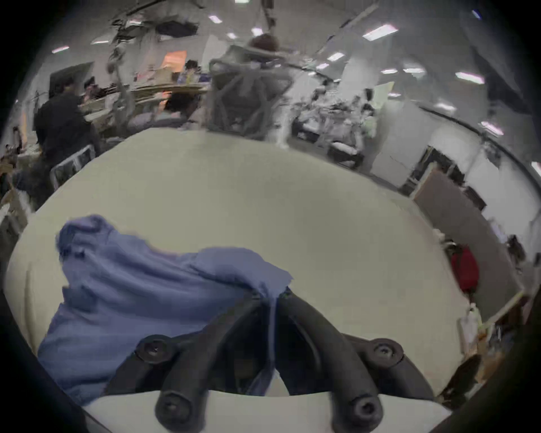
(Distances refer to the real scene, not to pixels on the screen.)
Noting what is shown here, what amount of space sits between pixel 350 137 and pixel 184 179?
3.288 meters

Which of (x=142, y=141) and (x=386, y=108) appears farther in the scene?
(x=386, y=108)

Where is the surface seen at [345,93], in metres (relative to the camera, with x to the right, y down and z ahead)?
(2.455, -4.055, 3.853)

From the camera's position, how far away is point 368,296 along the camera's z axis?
11.10 inches

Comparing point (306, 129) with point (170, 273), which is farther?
point (306, 129)

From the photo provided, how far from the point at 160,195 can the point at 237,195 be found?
0.674ft

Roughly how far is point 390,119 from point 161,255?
3.621 metres

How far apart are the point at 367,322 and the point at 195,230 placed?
0.395m

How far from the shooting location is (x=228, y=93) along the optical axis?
752mm

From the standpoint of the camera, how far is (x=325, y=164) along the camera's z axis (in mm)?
829

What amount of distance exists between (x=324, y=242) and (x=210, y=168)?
0.414 meters

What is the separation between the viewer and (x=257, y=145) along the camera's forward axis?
0.756 m

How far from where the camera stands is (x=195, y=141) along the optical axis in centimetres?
63.4

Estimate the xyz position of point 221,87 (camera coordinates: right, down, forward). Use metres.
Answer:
(-0.294, -0.766, 0.722)

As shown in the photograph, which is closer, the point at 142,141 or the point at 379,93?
the point at 142,141

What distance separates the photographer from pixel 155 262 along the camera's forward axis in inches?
7.15

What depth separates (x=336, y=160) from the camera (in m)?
2.631

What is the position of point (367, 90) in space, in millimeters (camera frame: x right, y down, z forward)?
(1659, -2172, 1837)

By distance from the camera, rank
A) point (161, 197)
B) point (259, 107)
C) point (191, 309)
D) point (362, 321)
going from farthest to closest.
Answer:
point (259, 107) → point (161, 197) → point (362, 321) → point (191, 309)

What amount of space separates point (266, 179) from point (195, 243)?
32.1 centimetres

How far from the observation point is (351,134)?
250.3 centimetres

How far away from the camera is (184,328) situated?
14.9 cm

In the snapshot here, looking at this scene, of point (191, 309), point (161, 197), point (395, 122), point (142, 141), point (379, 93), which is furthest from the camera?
point (379, 93)
